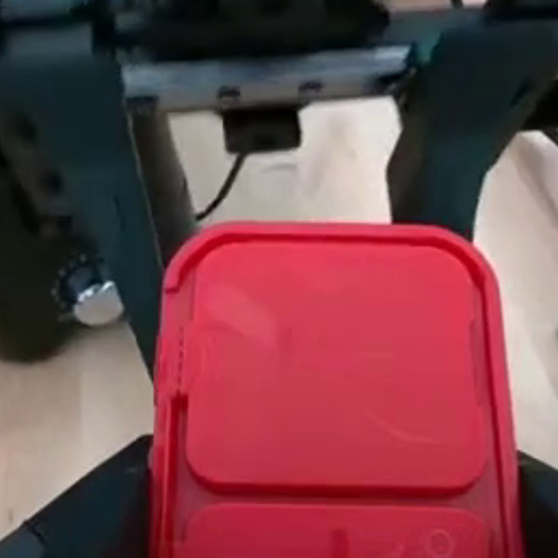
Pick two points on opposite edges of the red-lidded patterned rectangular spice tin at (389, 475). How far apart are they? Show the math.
Real span ≈ 4.7 cm
Edges: (150, 471), (518, 478)
Span in pixels = sqrt((518 - 150)^2 + (478 - 471)^2) = 368 px
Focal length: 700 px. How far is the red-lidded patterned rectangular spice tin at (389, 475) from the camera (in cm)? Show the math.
Depth = focal length * real span / span in pixels = 700 * 4.7 / 368 = 8.9 cm
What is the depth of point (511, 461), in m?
0.089
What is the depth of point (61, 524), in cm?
7.5
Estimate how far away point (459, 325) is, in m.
0.092
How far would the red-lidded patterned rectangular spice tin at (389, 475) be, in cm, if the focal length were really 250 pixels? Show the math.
Depth = focal length * real span / span in pixels = 250 * 4.7 / 368 = 3.2 cm
